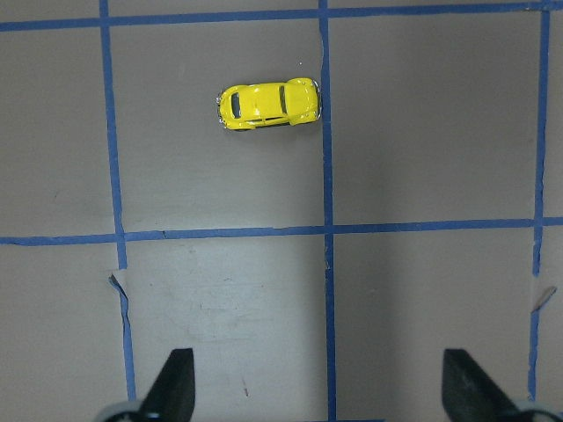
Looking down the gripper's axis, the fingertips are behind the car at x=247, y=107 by 10.9 inches.
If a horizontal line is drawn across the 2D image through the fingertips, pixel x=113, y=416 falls below it.
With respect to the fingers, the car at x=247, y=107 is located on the left.
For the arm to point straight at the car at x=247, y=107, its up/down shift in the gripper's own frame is 5.3 inches up.
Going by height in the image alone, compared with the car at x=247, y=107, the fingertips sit lower.
